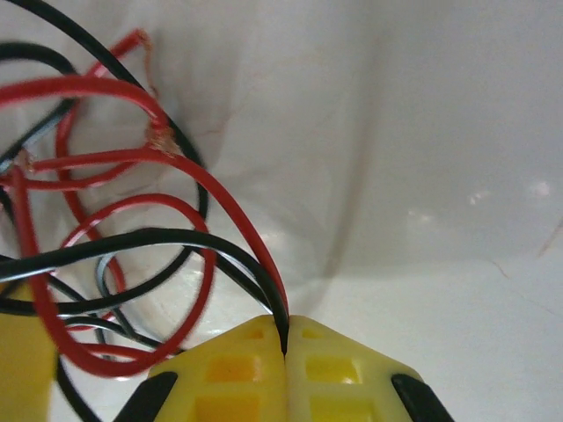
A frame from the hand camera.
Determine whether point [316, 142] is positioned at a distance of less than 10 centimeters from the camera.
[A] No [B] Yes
[B]
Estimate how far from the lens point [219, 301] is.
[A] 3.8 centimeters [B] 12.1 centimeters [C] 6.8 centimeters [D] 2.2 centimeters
[B]
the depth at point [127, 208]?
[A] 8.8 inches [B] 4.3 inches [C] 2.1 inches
[B]
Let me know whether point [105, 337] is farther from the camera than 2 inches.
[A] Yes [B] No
[A]
